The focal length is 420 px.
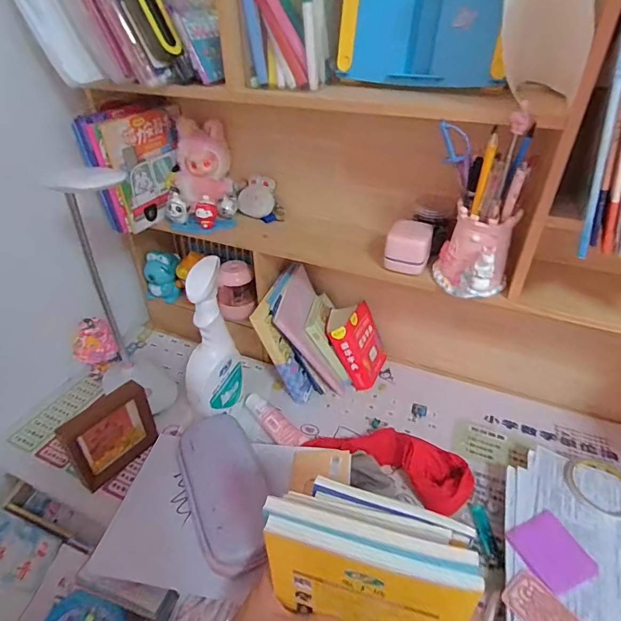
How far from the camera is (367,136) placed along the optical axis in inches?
25.88

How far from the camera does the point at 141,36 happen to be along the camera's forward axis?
53.8 cm

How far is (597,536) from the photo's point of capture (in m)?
0.53

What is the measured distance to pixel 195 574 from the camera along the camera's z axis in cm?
55.5

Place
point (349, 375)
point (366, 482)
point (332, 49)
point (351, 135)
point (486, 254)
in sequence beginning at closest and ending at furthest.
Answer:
point (486, 254), point (332, 49), point (366, 482), point (351, 135), point (349, 375)

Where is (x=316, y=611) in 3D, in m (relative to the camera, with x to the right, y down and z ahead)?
(0.005, 0.294, 0.408)

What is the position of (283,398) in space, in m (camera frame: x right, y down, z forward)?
(-0.048, 0.157, 0.742)

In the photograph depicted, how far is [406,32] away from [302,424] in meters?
0.58

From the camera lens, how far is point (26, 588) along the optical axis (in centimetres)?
57.9

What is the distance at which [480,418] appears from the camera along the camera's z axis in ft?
2.35

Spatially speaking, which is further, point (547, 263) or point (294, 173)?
point (294, 173)

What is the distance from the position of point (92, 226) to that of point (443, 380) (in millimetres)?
670

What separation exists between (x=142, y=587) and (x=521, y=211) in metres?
0.67

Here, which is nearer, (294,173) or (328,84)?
(328,84)

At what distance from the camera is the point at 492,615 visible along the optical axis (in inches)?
18.80

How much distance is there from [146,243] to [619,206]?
72.3 cm

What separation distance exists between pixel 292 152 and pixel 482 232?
357 millimetres

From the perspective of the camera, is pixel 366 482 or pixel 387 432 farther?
pixel 387 432

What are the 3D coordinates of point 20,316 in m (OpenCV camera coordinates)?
(-0.463, 0.010, 0.667)

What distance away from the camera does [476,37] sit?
0.48 m

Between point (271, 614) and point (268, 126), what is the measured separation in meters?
0.67

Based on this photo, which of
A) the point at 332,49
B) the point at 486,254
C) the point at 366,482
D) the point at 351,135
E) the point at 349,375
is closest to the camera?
the point at 486,254

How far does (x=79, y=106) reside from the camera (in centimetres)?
65.3
